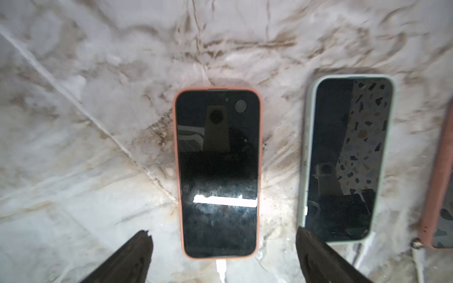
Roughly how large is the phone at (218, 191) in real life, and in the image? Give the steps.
Physical size ≈ 14.5 cm
Edges: (217, 88), (220, 257)
Size in pixels = sqrt((220 - 217)^2 + (257 - 88)^2) = 169 px
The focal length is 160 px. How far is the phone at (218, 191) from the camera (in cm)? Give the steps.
Depth = focal length * physical size / size in pixels = 160 * 14.5 / 169 = 13.7 cm
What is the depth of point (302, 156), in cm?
15.2
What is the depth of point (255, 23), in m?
0.130
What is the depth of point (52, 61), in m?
0.126
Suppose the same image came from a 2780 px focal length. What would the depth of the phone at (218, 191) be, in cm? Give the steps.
Depth = focal length * physical size / size in pixels = 2780 * 14.5 / 169 = 238.5 cm
